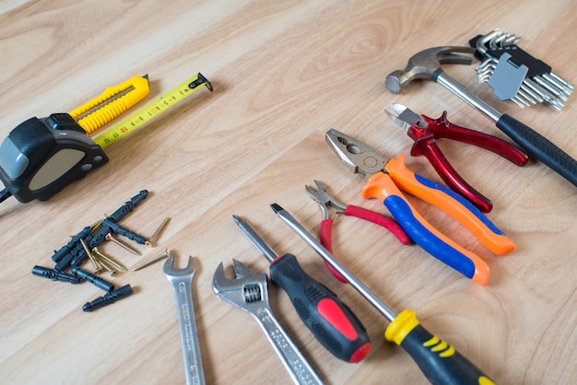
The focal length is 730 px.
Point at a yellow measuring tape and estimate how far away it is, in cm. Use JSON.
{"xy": [151, 110], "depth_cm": 70.8}
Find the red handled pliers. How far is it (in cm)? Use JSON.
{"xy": [453, 133], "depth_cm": 67.2}
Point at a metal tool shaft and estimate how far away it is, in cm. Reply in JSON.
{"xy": [334, 262], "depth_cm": 59.1}
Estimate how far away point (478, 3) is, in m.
0.803
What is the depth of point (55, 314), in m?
0.598
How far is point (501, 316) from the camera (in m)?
0.584
